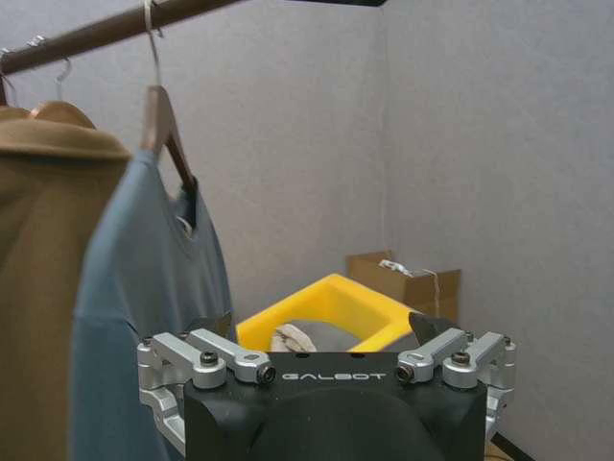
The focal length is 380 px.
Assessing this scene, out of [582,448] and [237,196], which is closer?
[582,448]

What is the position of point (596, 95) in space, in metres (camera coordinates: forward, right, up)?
(1.104, 0.872, 0.409)

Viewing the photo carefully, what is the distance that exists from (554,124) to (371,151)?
1021mm

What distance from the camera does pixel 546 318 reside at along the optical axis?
133.3cm

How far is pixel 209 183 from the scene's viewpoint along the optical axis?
1920 mm

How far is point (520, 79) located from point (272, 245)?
133.4 centimetres

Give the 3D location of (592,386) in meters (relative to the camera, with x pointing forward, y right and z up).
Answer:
(1.205, 0.939, -0.498)

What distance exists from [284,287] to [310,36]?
1.356m

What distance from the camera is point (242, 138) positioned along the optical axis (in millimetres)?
1941

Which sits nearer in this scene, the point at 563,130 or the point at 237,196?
the point at 563,130

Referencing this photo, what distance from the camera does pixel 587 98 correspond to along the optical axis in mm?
1126

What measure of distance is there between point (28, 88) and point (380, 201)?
5.963ft

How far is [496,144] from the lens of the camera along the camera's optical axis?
1463mm

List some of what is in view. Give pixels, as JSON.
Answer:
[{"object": "yellow bin", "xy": [326, 322]}]

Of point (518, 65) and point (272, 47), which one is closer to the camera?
point (518, 65)

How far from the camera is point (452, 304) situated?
173.6 cm

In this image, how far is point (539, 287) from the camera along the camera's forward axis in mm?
1350

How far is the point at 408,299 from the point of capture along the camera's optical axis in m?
1.665
